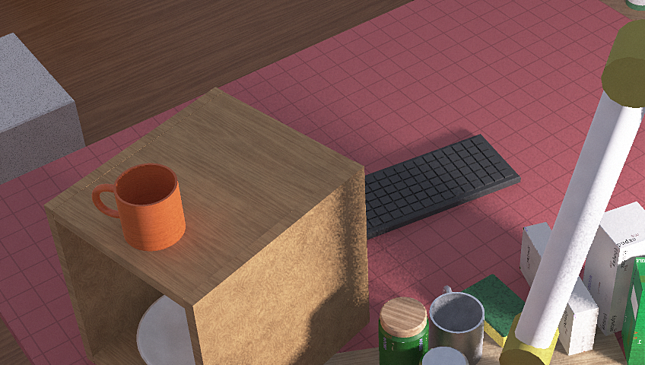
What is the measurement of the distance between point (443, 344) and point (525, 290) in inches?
8.19

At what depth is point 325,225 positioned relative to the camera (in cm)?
157.4

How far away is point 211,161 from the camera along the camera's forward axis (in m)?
1.61

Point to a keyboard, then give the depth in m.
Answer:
(433, 184), 1.990 m

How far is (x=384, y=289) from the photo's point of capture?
184.4cm

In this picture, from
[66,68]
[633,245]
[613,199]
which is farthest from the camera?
[66,68]

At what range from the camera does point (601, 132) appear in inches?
51.38

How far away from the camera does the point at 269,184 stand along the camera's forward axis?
5.151 feet

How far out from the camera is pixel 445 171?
6.603 feet

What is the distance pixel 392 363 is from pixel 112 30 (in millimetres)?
2130

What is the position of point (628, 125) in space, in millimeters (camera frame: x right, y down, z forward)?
(329, -62, 1286)

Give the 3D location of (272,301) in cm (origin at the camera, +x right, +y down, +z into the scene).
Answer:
(-6.5, 15.5, 155.4)

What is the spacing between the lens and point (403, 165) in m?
2.03

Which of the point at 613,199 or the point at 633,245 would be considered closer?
the point at 633,245

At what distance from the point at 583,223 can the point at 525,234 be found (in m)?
0.40

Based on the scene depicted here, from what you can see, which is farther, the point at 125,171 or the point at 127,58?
the point at 127,58

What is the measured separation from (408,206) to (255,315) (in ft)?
1.61

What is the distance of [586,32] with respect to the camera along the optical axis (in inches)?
91.11
